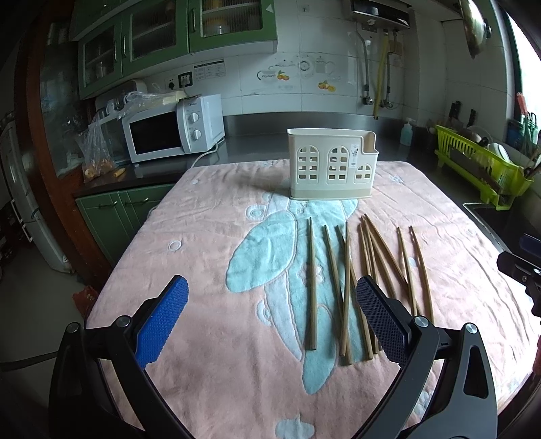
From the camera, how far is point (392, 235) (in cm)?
33.7

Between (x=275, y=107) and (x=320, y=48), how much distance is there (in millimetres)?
452

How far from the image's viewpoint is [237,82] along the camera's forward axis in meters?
0.964

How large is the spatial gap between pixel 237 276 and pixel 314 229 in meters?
0.159

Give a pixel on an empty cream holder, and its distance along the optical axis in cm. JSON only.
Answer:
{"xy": [331, 167], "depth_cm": 41.0}

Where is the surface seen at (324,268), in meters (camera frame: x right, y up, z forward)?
(0.076, -0.073, 0.292)

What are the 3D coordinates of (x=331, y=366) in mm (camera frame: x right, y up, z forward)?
(63, -158, 175)

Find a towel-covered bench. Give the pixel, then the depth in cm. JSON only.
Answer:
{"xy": [209, 216], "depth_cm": 41.4}

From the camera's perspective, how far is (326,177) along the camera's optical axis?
421mm

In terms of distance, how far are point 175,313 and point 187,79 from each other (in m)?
1.269

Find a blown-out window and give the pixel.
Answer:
[531,67]

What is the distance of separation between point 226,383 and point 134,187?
845 mm

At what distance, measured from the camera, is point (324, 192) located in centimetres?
44.1

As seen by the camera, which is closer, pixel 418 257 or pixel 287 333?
pixel 287 333

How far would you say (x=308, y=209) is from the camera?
41.9 centimetres

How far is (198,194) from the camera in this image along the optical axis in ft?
1.641

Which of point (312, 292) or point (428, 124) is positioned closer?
point (312, 292)

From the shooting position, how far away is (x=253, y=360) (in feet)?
0.609

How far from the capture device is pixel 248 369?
6.97 inches
